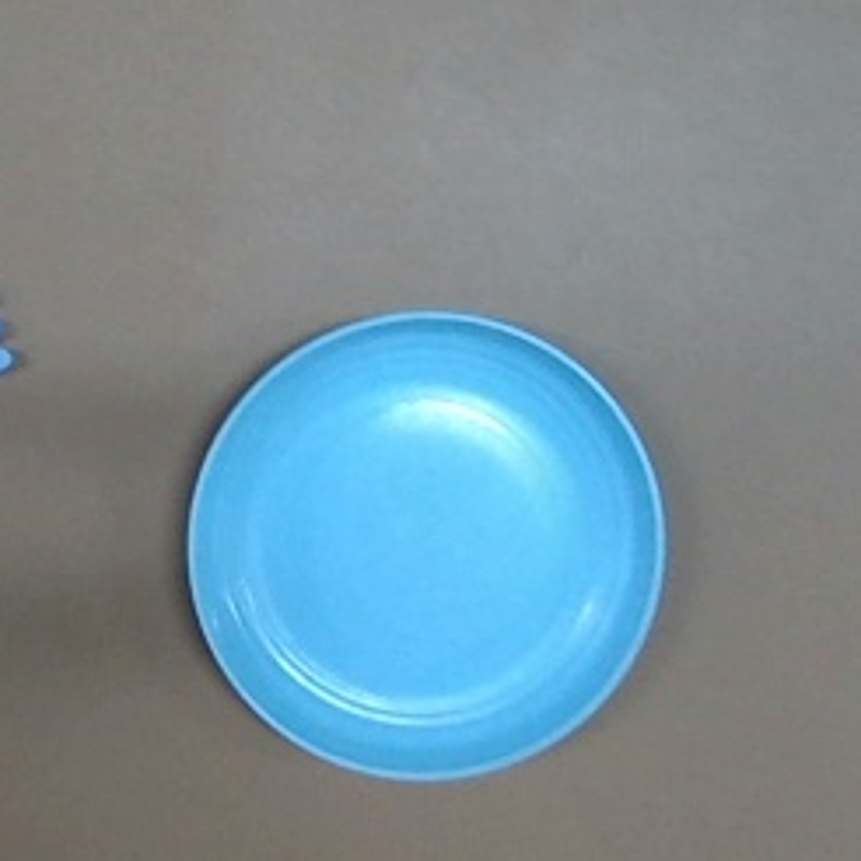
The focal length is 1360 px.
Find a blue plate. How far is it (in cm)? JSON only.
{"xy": [421, 544], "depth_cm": 57.9}
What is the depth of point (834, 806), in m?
0.600
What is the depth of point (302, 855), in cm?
60.0
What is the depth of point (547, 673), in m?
0.580
